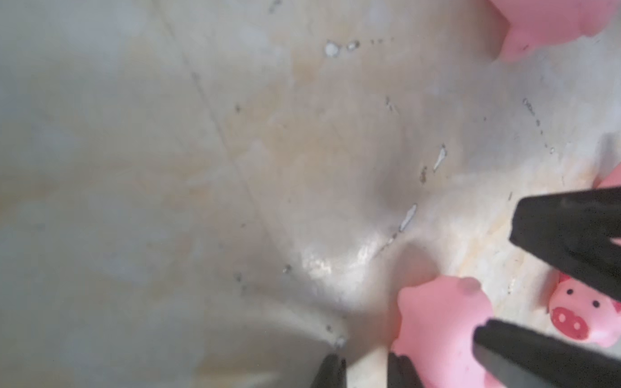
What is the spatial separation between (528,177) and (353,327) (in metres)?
0.093

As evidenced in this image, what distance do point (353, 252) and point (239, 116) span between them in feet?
0.153

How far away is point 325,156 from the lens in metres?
0.077

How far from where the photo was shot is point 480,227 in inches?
4.29

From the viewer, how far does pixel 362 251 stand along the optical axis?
0.290 ft

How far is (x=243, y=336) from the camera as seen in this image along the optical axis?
0.079 metres

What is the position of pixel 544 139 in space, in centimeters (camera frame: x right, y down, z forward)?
(9.9, -2.2, 11.4)

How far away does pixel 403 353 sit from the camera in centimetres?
9.2

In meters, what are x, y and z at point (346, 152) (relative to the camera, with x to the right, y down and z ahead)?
(0.010, -0.010, 0.079)

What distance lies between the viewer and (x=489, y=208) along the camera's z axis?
0.357 feet

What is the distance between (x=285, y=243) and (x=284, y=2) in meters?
0.052

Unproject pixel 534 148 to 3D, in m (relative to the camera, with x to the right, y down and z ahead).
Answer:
(0.093, -0.018, 0.113)

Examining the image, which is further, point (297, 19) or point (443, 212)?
point (443, 212)

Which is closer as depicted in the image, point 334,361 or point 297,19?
point 297,19

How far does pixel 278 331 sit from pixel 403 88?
71 mm

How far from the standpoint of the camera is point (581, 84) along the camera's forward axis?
4.59 inches

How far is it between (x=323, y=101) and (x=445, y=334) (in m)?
0.069

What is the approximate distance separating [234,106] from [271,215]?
25 millimetres

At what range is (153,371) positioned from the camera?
0.237ft

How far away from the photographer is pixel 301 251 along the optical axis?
0.080 metres

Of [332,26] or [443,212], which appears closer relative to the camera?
[332,26]
